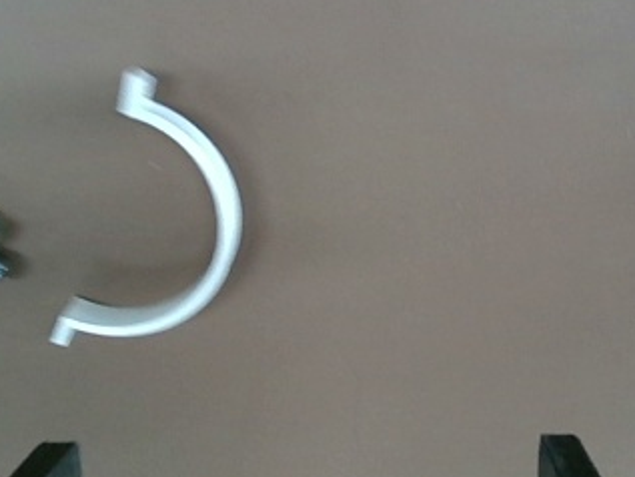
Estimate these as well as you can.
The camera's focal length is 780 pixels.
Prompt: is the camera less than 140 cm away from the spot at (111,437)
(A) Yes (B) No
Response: A

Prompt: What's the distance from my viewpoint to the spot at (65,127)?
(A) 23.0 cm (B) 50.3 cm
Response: B

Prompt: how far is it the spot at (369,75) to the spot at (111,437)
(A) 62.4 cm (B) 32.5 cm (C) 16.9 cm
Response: B

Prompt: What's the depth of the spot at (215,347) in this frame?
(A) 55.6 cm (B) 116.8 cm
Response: A

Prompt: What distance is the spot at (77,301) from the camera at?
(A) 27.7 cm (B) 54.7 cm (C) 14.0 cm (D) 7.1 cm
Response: B

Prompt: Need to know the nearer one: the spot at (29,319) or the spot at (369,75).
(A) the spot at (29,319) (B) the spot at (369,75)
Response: B

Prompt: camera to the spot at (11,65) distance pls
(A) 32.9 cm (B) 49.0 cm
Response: B

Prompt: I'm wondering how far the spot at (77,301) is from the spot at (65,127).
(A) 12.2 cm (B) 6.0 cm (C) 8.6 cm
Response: A

